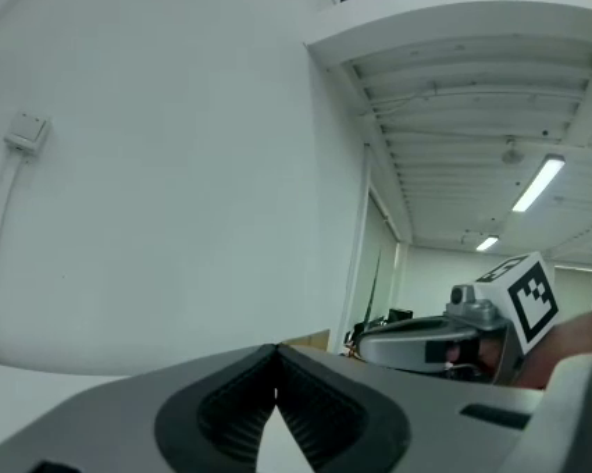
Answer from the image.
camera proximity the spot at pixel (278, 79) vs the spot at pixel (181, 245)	the spot at pixel (181, 245)
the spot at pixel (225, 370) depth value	7.0 centimetres
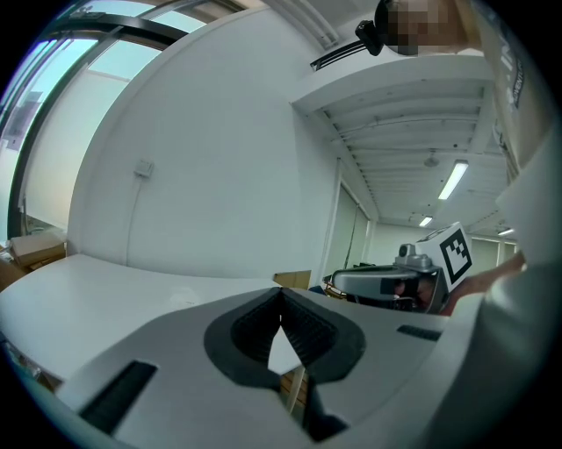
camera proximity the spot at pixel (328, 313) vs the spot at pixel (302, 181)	the spot at pixel (328, 313)
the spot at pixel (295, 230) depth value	124.0 centimetres
